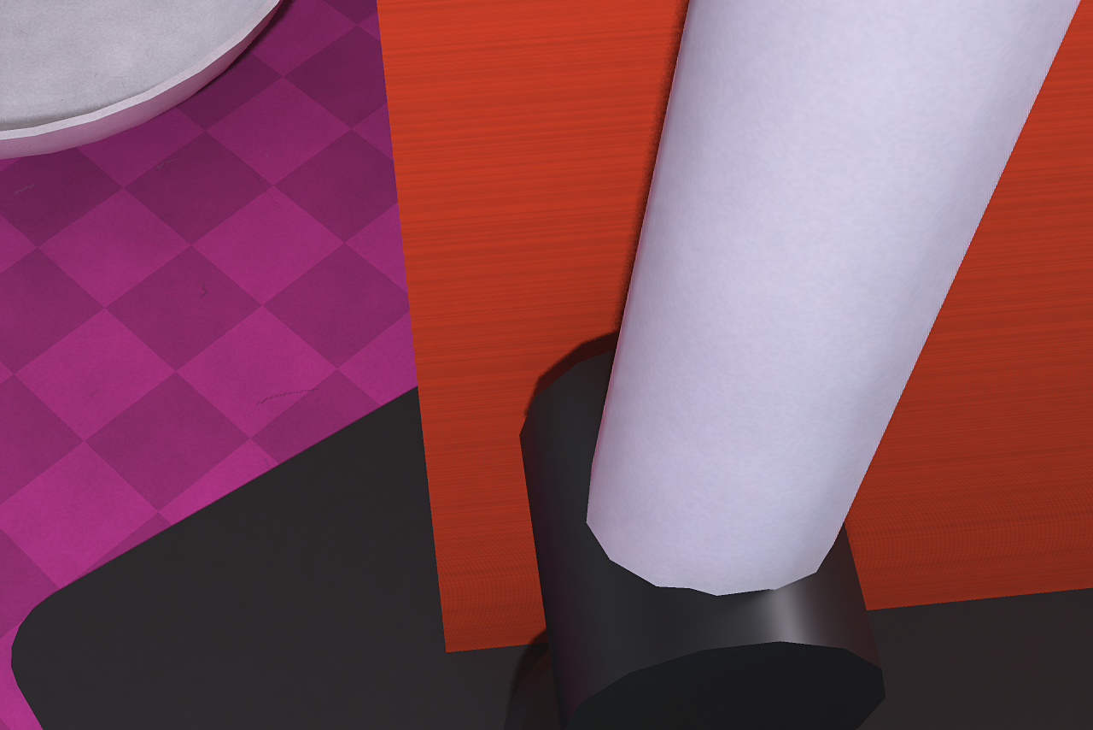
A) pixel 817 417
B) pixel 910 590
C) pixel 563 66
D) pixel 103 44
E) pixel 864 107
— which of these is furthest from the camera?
pixel 103 44

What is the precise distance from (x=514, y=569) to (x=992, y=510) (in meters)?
0.106

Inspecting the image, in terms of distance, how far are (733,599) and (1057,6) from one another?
116mm

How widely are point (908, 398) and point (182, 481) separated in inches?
7.57

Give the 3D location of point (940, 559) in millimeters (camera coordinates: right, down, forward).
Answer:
(91, 45, 401)

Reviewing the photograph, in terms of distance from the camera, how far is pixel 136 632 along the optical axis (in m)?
0.415

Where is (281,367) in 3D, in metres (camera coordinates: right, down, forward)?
(-0.070, 0.001, 0.461)

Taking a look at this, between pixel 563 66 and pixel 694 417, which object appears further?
pixel 563 66

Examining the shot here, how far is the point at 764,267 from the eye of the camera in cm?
20.1

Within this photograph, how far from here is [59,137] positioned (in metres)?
0.454

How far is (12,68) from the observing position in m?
0.517

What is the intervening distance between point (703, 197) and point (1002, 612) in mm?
249

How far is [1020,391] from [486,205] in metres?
0.126

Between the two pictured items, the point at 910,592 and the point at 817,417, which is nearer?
the point at 817,417

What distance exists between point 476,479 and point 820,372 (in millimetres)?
144

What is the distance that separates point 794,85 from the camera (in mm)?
179

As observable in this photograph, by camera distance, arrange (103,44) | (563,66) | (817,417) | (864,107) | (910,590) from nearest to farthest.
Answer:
(864,107), (817,417), (563,66), (910,590), (103,44)

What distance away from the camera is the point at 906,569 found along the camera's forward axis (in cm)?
40.3

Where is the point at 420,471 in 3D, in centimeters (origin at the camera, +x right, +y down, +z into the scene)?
(-3.2, 2.7, 44.1)

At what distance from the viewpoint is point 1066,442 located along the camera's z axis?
1.190 ft

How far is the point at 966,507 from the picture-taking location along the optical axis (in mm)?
381

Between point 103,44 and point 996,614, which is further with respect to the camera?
point 103,44

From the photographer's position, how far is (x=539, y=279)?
29.7cm
